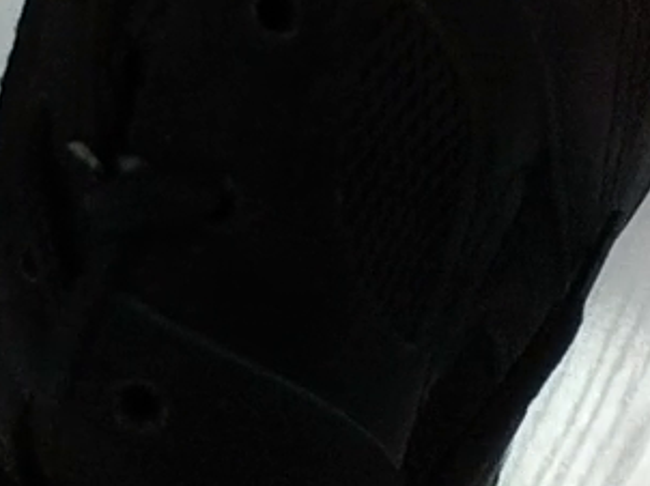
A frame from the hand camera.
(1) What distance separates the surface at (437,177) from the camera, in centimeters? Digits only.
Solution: 6.4
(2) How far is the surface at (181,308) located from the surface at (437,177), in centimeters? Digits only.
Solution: 2.5
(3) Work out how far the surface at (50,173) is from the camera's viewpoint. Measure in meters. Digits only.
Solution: 0.064
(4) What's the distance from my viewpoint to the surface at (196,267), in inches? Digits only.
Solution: 2.4
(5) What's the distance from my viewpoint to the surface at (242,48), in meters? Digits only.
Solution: 0.060
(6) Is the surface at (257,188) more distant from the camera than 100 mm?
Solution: No
